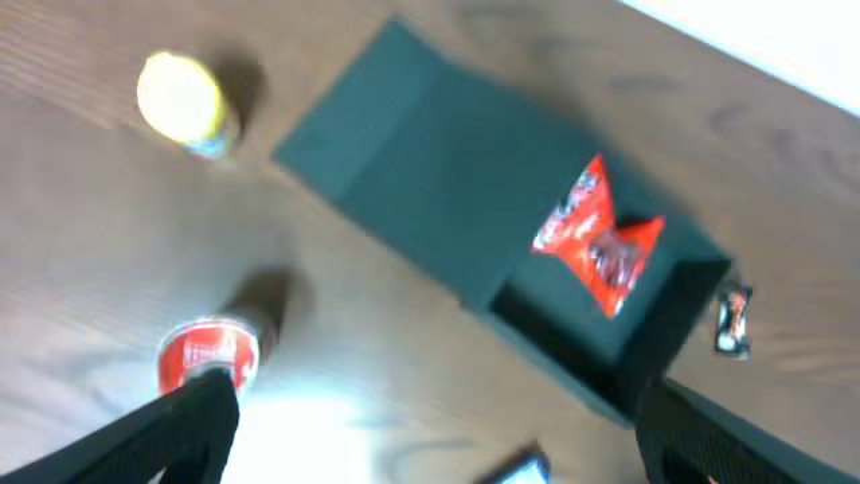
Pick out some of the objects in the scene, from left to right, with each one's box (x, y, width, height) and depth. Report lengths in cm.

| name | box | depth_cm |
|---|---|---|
| yellow lid bottle | [137, 51, 102, 108] | 31.6 |
| red can | [156, 315, 115, 79] | 33.1 |
| dark green box | [274, 22, 456, 399] | 46.2 |
| red candy wrapper | [532, 155, 133, 162] | 43.1 |
| black blue object | [714, 281, 38, 78] | 49.8 |

